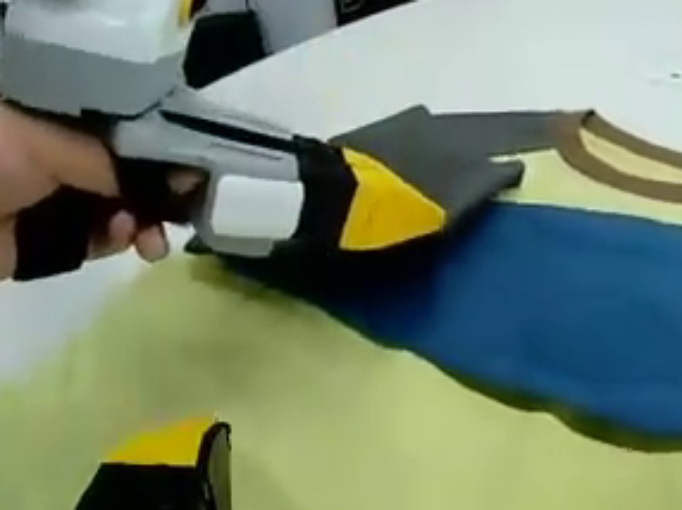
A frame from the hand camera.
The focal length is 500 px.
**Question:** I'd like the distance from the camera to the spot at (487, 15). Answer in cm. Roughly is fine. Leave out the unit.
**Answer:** 61

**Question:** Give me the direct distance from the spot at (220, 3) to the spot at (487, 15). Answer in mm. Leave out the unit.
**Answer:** 2362

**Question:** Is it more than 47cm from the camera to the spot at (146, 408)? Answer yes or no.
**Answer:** No.

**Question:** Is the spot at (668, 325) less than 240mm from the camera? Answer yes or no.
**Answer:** Yes.

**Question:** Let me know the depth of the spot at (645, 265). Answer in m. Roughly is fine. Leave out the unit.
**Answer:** 0.20

